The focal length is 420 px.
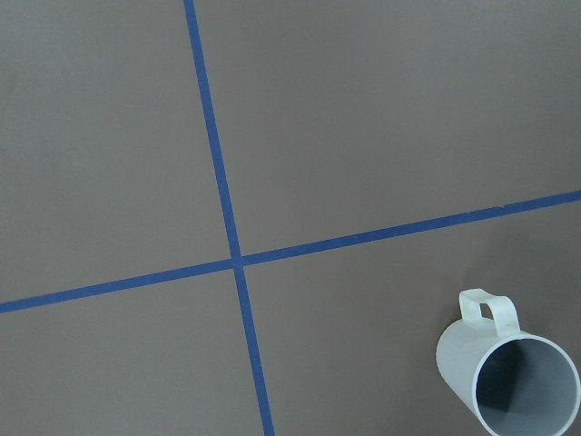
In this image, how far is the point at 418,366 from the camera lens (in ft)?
1.355

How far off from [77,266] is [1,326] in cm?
9.8

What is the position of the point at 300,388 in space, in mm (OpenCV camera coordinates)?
(9, 165, 415)

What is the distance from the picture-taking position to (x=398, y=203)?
1.375ft

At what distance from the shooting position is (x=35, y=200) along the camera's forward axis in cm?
42.6

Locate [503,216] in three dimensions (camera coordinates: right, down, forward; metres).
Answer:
(0.209, -0.004, 0.416)

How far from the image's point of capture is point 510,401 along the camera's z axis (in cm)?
37.7

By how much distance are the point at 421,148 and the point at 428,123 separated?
0.027m

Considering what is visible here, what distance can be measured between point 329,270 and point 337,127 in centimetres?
14.2

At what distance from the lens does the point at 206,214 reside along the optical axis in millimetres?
422

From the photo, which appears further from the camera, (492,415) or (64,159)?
(64,159)

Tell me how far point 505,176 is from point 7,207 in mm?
500

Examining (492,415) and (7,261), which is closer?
(492,415)

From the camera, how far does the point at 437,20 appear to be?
0.425m

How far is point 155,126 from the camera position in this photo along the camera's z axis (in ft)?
1.399

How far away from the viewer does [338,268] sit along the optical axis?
0.418m

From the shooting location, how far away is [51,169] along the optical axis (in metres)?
0.427

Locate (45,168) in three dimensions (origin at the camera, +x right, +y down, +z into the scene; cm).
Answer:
(-24.8, -5.3, 42.7)

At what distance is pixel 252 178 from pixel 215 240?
2.84 inches

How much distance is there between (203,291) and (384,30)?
318 millimetres
